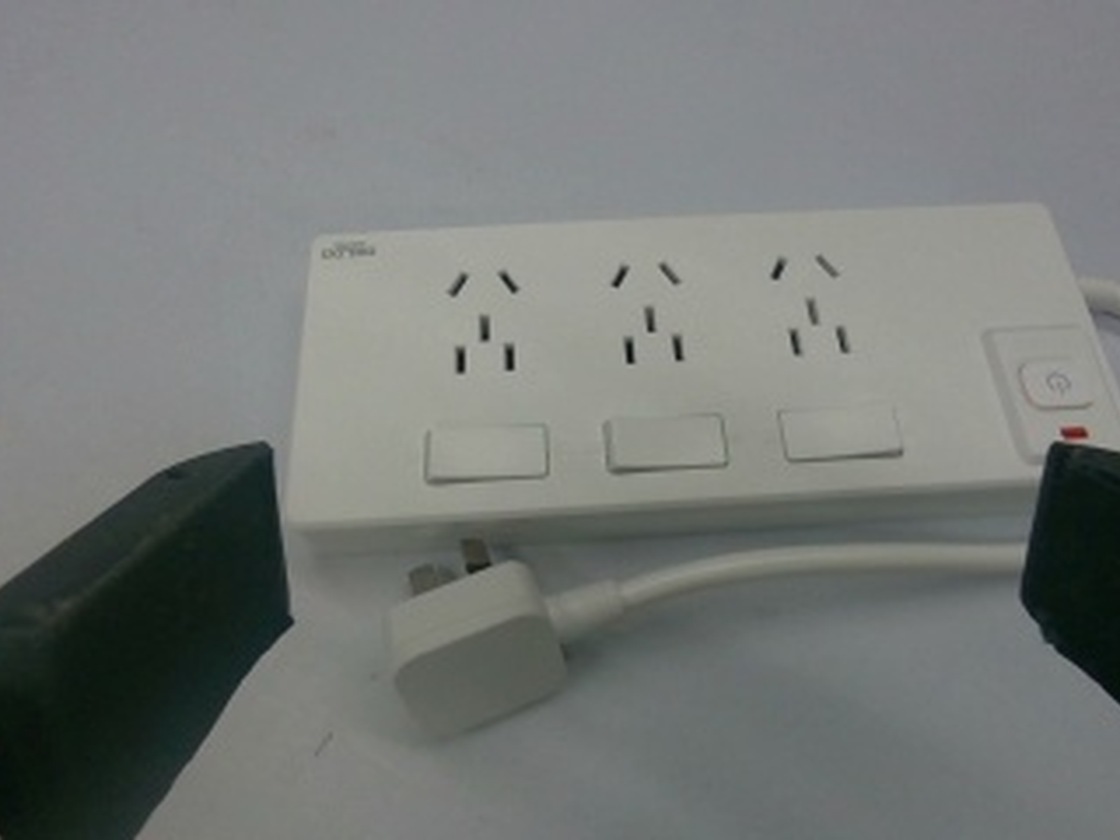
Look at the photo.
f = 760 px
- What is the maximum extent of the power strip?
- ~20.8 cm.
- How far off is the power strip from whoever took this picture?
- ~19.7 cm.
